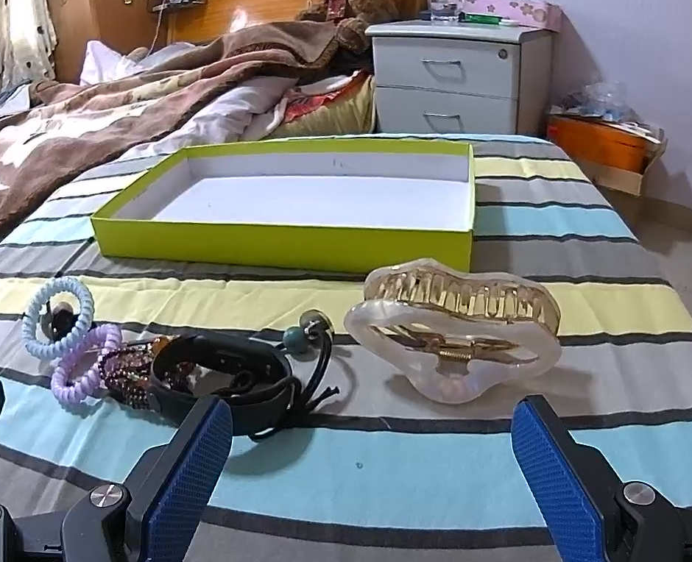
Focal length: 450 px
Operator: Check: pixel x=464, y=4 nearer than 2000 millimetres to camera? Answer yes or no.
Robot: yes
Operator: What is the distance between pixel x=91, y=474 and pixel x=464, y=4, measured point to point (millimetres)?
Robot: 1406 millimetres
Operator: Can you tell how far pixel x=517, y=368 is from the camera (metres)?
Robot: 0.179 metres
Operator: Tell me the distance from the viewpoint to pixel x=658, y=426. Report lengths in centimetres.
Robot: 16.0 centimetres
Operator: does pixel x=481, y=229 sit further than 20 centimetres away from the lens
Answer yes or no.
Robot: yes
